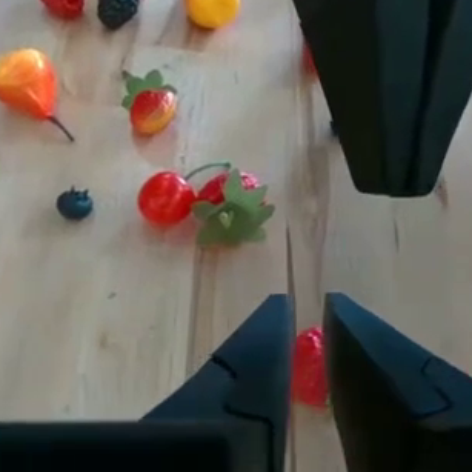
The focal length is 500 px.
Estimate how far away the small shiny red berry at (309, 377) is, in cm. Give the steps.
True span ≈ 3.1 cm
Edge pixels: (309, 328), (309, 405)
Apparent span = 405 - 328 = 77 px
Distance from the camera = focal length × true span / apparent span = 500 × 3.1 / 77 = 20.1 cm
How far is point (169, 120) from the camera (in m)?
0.259
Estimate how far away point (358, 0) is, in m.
0.078
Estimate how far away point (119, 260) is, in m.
0.224
